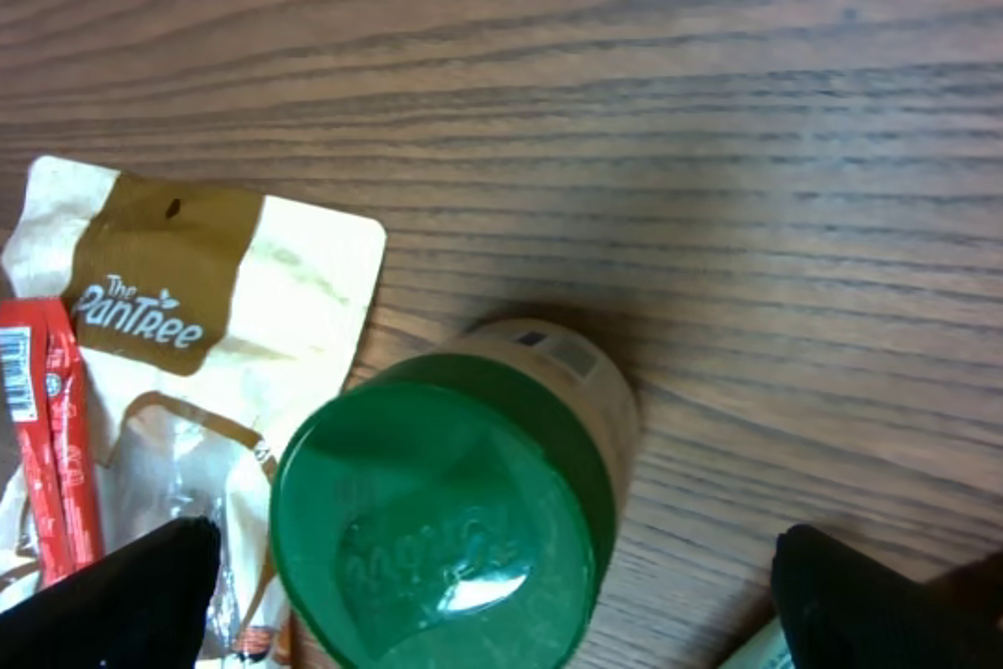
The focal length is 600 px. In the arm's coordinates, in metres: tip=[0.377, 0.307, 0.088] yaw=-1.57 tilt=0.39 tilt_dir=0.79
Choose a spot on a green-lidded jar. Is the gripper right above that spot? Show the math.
Green-lidded jar: pixel (439, 511)
Spot straight below the gripper: (506, 535)
Offset right in the image ≈ -0.012 m
Offset up in the image ≈ 0.003 m
Image right, in the arm's axes = (cos(yaw), sin(yaw)) = (cos(-1.57), sin(-1.57)) = (0.001, -1.000)
Image up, in the arm's axes = (-sin(yaw), cos(yaw)) = (1.000, 0.001)
Move = offset right * image right + offset up * image up = -0.012 * (0.001, -1.000) + 0.003 * (1.000, 0.001) = (0.003, 0.012) m
Target = tip + move = (0.377, 0.307) + (0.003, 0.012) = (0.380, 0.319) m
Length of the move = sqrt(0.003^2 + 0.012^2) = 0.012 m
Lined up (within 0.02 m)? 0.012 < 0.02, so yes
